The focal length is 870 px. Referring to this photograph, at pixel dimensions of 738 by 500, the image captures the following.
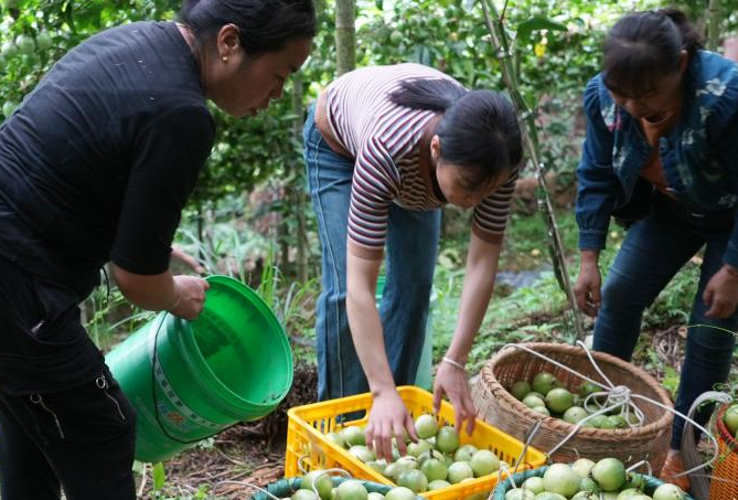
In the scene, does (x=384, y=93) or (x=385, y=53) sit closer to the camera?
(x=384, y=93)

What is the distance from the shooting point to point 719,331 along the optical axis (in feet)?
8.88

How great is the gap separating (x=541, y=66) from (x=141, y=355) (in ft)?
14.6

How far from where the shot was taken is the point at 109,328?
12.0 feet

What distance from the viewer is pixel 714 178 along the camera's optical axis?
247 cm

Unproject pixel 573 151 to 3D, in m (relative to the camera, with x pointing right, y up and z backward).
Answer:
(1.82, 0.88, -7.90)

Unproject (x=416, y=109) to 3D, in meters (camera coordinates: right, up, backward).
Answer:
(0.12, 0.36, -2.28)

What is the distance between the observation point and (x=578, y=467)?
215cm

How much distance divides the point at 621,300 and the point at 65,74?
192cm

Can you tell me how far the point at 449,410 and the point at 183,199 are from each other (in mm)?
1251

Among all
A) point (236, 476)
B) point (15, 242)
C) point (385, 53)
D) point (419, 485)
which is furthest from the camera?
point (385, 53)

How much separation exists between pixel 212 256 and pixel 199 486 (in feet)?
5.47

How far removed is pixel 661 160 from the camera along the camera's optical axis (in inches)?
99.4

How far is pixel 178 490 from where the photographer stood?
2.83m

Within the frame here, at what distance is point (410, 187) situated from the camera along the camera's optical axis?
2356 mm

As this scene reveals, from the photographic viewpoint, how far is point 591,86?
2.73 m

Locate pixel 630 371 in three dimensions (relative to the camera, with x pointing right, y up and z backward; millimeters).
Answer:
(819, -381, -2740)

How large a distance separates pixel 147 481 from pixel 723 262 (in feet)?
6.44

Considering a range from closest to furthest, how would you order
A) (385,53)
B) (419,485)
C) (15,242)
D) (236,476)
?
(15,242) → (419,485) → (236,476) → (385,53)

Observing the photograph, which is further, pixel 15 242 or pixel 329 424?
pixel 329 424

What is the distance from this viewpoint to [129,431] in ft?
6.10

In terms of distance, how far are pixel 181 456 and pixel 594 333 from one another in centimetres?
153

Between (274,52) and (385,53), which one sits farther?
(385,53)
